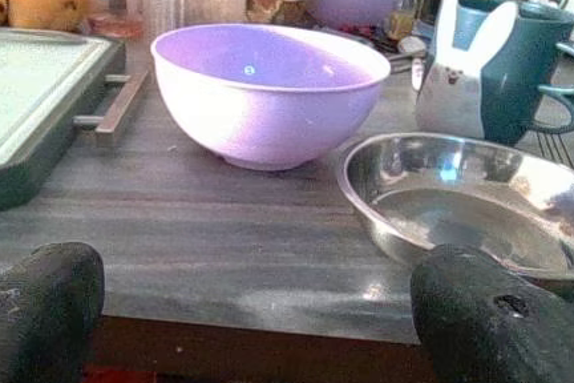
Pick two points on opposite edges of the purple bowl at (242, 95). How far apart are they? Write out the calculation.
True size ≈ 12.1 cm
Edge pixels: (158, 87), (372, 108)
Size in the image = sqrt((372 - 158)^2 + (108 - 87)^2) = 215 px
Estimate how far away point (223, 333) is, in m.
0.239
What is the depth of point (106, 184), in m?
0.303
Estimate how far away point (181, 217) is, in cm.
27.8
